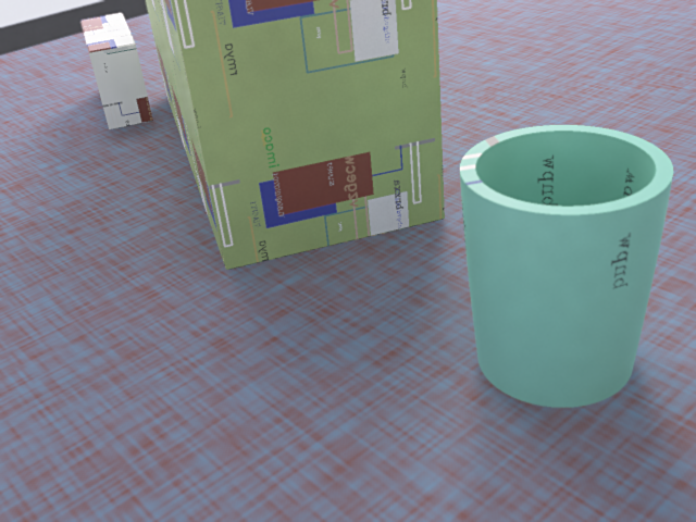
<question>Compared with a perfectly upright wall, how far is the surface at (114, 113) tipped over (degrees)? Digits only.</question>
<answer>0</answer>
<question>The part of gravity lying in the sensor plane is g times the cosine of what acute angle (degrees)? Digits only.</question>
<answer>31</answer>
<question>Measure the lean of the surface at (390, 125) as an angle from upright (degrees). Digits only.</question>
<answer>0</answer>
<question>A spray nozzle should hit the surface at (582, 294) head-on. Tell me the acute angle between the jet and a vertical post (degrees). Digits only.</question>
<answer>86</answer>
